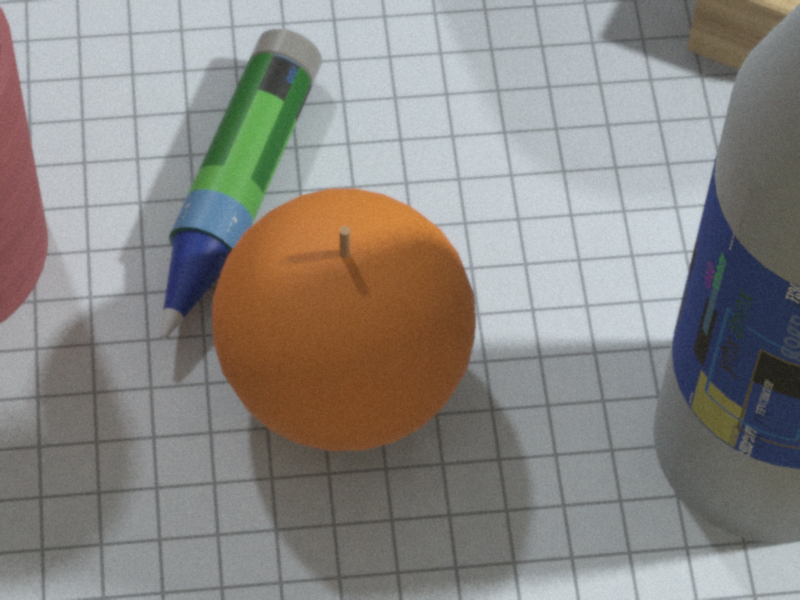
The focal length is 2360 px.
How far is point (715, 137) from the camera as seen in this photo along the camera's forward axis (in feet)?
2.16

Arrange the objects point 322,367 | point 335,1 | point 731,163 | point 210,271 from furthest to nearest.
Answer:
point 335,1
point 210,271
point 322,367
point 731,163

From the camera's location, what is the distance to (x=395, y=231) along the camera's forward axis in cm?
56.9

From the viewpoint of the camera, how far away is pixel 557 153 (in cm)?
65.3

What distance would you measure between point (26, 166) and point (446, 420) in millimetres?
125

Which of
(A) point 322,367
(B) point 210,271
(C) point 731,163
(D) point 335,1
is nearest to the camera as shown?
(C) point 731,163

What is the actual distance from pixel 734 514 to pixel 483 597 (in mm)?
65

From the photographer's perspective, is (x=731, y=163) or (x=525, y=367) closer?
(x=731, y=163)

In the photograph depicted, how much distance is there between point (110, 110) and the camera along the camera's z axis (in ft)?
2.16

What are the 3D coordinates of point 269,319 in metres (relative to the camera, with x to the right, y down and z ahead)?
(-0.031, 0.005, 0.560)

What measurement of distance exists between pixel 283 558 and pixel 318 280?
0.245ft

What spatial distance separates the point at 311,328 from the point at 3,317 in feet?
0.34

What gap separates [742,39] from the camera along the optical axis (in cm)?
65.8

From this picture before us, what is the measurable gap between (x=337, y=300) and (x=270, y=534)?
69 mm

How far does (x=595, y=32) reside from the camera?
0.68 m

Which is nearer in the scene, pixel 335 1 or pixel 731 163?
pixel 731 163

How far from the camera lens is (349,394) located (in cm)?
56.1

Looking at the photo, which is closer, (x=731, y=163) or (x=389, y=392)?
(x=731, y=163)

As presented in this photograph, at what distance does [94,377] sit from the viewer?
612mm

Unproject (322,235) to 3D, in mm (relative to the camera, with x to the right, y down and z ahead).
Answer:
(-19, -15, 566)

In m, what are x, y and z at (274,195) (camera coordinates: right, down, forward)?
(-0.034, -0.028, 0.644)

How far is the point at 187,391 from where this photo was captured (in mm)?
611

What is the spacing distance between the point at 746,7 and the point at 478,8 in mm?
79
